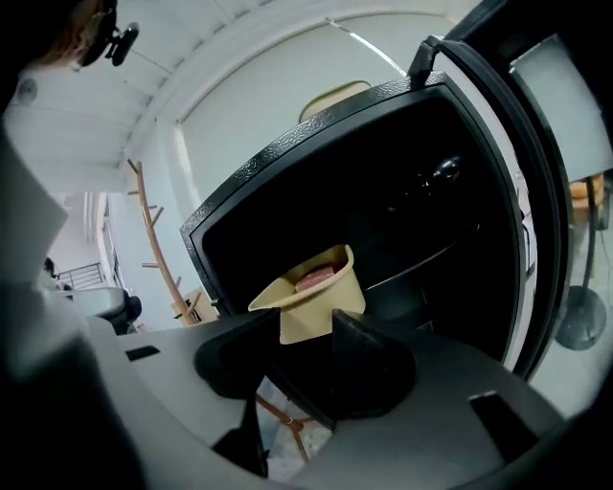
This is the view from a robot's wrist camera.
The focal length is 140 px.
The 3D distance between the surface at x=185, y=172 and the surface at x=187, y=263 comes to 70.5 cm.
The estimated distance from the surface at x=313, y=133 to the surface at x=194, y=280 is 106.7 cm.
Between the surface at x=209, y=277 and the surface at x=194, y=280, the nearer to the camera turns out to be the surface at x=209, y=277.
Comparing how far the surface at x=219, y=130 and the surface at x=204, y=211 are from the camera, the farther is the surface at x=219, y=130.
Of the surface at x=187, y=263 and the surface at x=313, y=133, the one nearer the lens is the surface at x=313, y=133.
